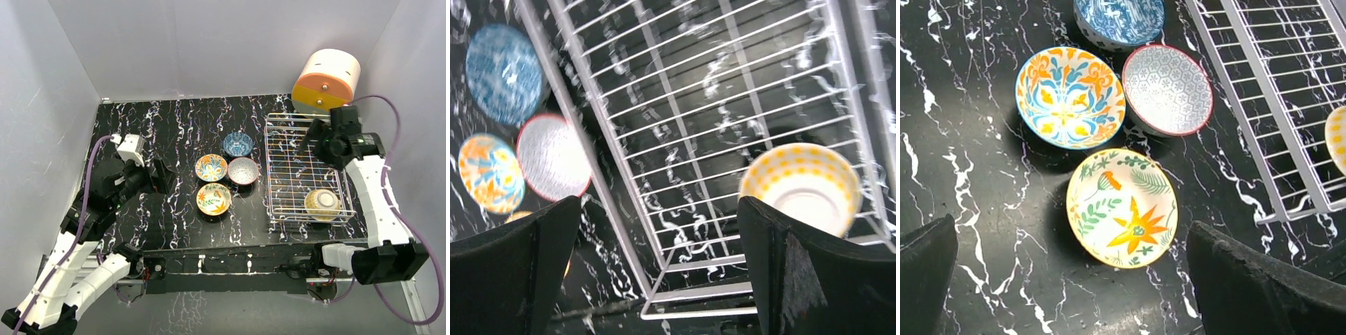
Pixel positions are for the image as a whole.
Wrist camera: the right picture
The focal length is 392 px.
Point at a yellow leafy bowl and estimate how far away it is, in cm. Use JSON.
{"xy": [1121, 206], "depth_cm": 44.2}
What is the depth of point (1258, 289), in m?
0.094
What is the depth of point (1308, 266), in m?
0.508
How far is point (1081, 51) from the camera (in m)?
0.433
